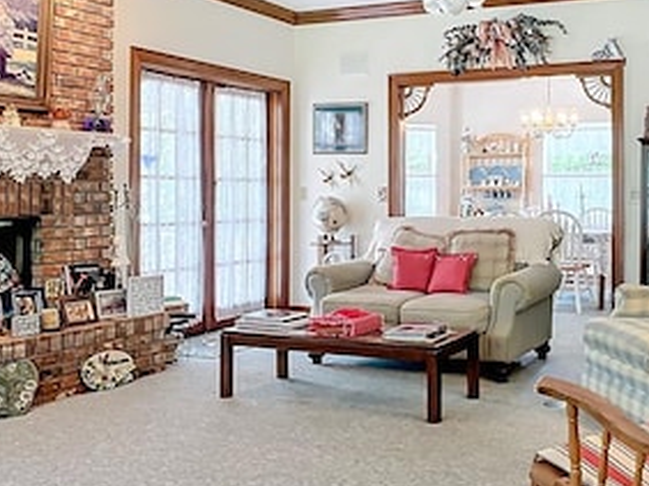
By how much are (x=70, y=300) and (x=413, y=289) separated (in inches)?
80.6

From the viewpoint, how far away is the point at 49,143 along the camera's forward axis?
16.8ft

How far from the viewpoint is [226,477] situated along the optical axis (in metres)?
3.51

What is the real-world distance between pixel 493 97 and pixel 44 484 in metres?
7.91

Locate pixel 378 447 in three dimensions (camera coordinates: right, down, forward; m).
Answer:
(0.26, 0.91, 3.78)

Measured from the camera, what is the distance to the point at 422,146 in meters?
10.2

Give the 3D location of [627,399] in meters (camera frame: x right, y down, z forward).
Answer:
(1.34, 0.70, 3.55)

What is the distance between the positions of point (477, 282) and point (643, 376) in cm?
201

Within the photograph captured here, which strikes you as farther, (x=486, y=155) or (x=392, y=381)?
(x=486, y=155)

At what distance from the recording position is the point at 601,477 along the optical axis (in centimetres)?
214

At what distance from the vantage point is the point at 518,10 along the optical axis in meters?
6.61

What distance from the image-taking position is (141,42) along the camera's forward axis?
6.11 m

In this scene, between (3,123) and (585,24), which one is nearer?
(3,123)

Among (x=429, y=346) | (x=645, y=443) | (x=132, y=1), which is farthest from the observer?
(x=132, y=1)

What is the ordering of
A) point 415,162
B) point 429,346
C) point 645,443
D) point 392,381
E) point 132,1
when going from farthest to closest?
point 415,162
point 132,1
point 392,381
point 429,346
point 645,443

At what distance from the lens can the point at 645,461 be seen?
2073 mm

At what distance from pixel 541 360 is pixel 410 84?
9.53 feet

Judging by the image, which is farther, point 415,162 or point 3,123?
point 415,162

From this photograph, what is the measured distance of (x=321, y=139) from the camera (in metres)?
7.63

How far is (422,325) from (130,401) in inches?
63.9

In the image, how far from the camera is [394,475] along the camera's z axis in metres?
3.42

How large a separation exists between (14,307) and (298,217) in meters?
3.24

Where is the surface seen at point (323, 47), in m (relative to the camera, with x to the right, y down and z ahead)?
(0.01, -1.79, 7.59)
